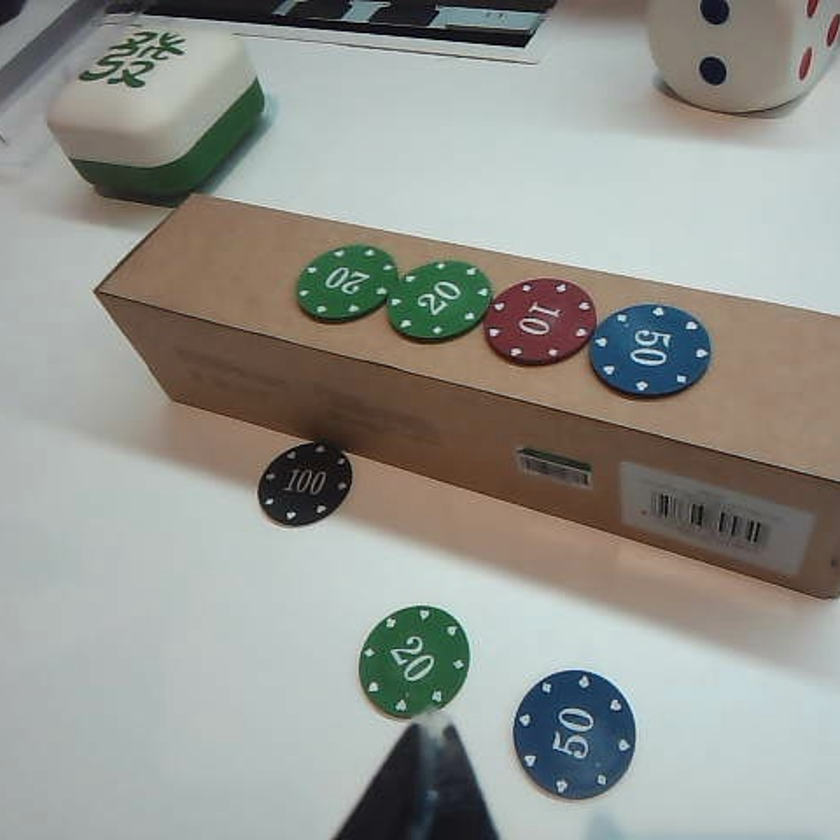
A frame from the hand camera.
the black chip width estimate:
0.040 m.
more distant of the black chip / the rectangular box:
The black chip.
